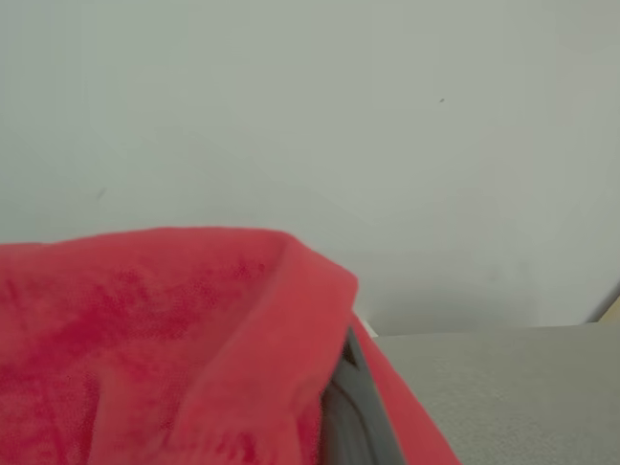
How much deeper does the spot at pixel (536, 235) sit in the image than the spot at pixel (475, 121)?
Answer:
16.8 cm
How much deeper does the spot at pixel (617, 21) sit in the image than the spot at pixel (184, 61)?
Answer:
15.2 cm
How much deeper does the spot at pixel (476, 43) sit in the image than the spot at pixel (118, 85)?
Answer:
11.1 cm
How far away from the viewer does the spot at pixel (343, 20) sit?
Answer:
45.7 cm
What is the direct line distance between the spot at pixel (476, 43) and the spot at pixel (536, 235)?
Answer:
35.6 cm
Distance of the spot at pixel (617, 21) relative to the spot at pixel (118, 85)?
Answer:
57.7 cm
